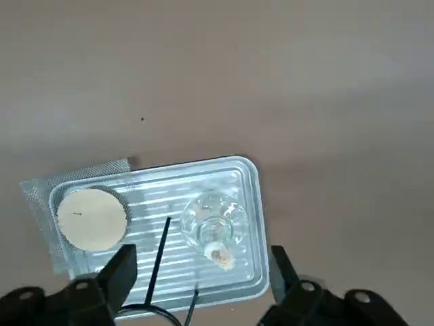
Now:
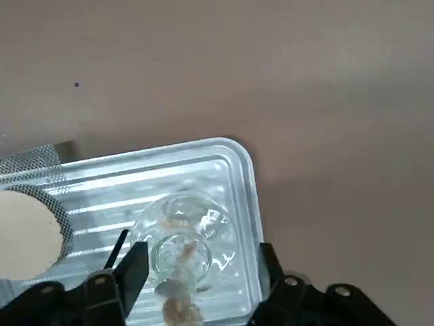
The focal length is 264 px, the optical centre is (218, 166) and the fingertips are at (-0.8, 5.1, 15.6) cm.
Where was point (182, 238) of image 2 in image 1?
[215, 220]
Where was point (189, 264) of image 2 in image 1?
[221, 234]
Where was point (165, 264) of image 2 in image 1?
[205, 235]
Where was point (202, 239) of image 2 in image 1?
[227, 221]
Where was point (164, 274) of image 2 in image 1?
[205, 241]
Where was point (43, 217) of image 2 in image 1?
[115, 207]
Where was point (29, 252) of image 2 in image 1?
[104, 231]
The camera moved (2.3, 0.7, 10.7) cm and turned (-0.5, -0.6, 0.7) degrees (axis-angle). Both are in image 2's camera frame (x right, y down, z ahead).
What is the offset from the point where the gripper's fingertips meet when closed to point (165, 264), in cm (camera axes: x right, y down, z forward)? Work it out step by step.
In image 1: (205, 235)
Lens distortion: small
Corrected for the turn = (205, 235) rotated by (0.5, 0.6, -0.7) degrees = (209, 233)
Disparity in x = 209 - 165 = 44 px
Pixels from centre = 209 - 218 = -9 px
Depth = (focal length * move right - pixels from centre * move ahead) / disparity = (264 * 2.3 - (-9) * 10.7) / 44 = (607.2 - (-96.3)) / 44 = 703.5 / 44 = 16.0 cm
Right of the camera = (x - centre x) * depth / focal length = (165 - 218) * 16.0 / 264 = -3.2 cm
Down from the camera = (y - centre y) * depth / focal length = (264 - 166) * 16.0 / 264 = 5.9 cm
From the fingertips = (right, down, depth) - fingertips = (-3.2, 5.9, 16.0) - (-0.8, 5.1, 15.6) = (-2.4, 0.8, 0.4) cm
Would closing now pinch that exact spot? maybe
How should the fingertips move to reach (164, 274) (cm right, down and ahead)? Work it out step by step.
In image 1: (205, 241)
Lens distortion: small
Corrected for the turn = (205, 241) rotated by (0.5, 0.6, -0.7) degrees = (209, 239)
Disparity in x = 209 - 164 = 45 px
Pixels from centre = 209 - 218 = -9 px
Depth = (focal length * move right - pixels from centre * move ahead) / disparity = (264 * 2.3 - (-9) * 10.7) / 45 = (607.2 - (-96.3)) / 45 = 703.5 / 45 = 15.6 cm
Right of the camera = (x - centre x) * depth / focal length = (164 - 218) * 15.6 / 264 = -3.2 cm
Down from the camera = (y - centre y) * depth / focal length = (274 - 166) * 15.6 / 264 = 6.4 cm
From the fingertips = (right, down, depth) - fingertips = (-3.2, 6.4, 15.6) - (-0.8, 5.1, 15.6) = (-2.4, 1.3, 0.0) cm
Would closing now pinch that exact spot? maybe
